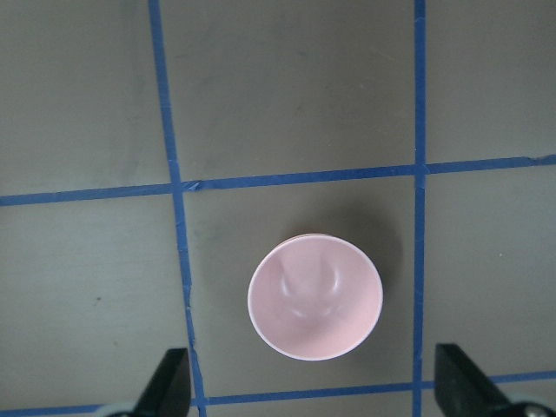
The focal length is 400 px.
Relative to the camera, is pixel (30, 18) nearer than pixel (83, 323)? Format: JSON
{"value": true}

What depth does the camera see pixel (216, 332) at, in cm? Format: JSON
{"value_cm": 42}

In this picture, how far from the camera is pixel (402, 82), in cm? Format: JSON
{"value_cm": 37}

Estimate the distance from the camera to pixel (241, 252). Report lengths in cm. Format: JSON
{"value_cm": 40}

distance pixel (402, 82) and pixel (241, 252)
Report lengths in cm. Format: JSON
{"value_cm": 22}

Let me know whether pixel (133, 207) is farther from the camera than 60 centimeters. Format: JSON
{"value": false}

